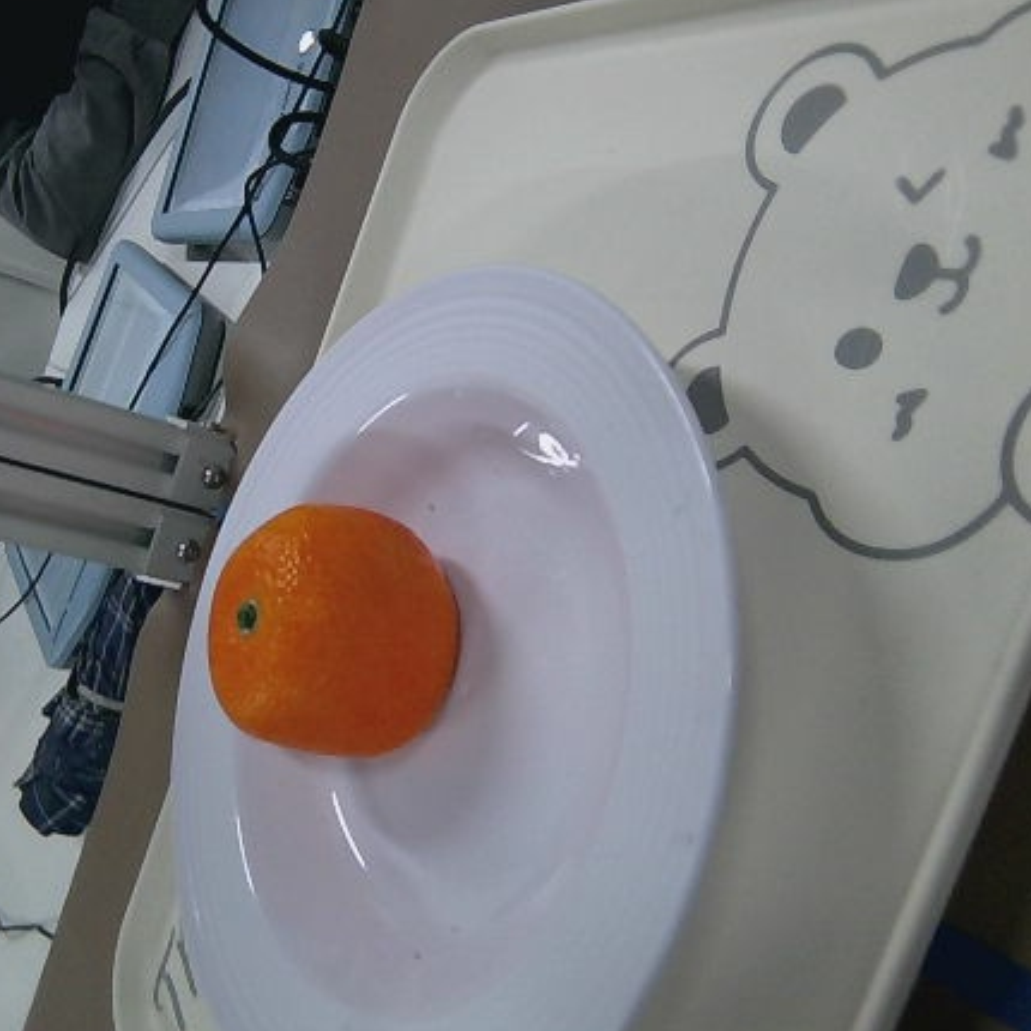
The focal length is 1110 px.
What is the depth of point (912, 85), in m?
0.23
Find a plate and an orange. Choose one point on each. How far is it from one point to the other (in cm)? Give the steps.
Plate: at (475, 888), depth: about 28.4 cm
Orange: at (336, 624), depth: about 28.9 cm
Difference across the image: about 7.6 cm
Depth difference = 28.9 - 28.4 = 0.5 cm
Distance = sqrt(difference across the image^2 + depth difference^2) = sqrt(7.6^2 + 0.5^2) = 7.6 cm
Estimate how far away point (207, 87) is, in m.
0.84
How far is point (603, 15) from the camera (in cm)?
31.8
